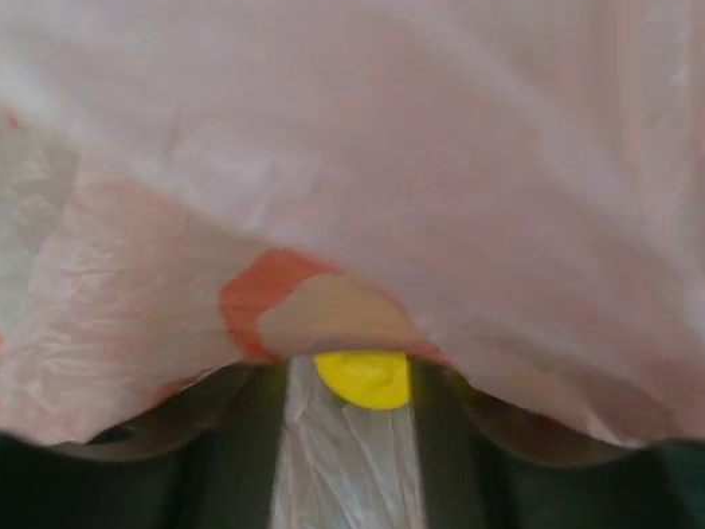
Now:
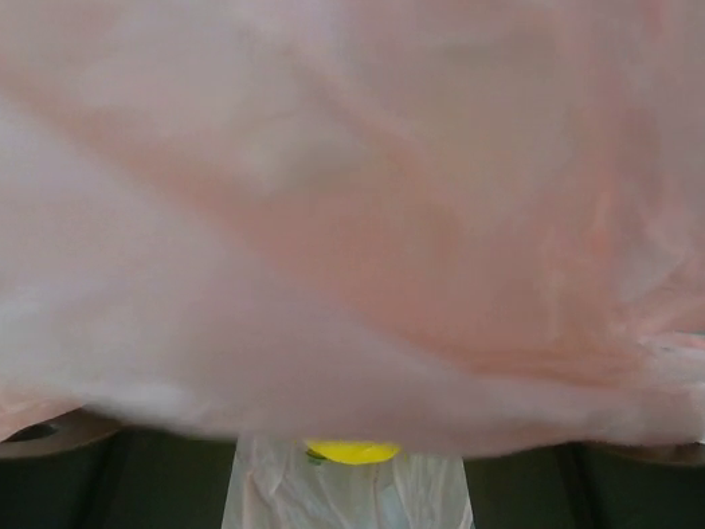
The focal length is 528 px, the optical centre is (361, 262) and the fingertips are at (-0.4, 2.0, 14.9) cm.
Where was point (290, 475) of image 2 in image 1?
[314, 403]
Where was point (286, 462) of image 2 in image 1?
[311, 392]
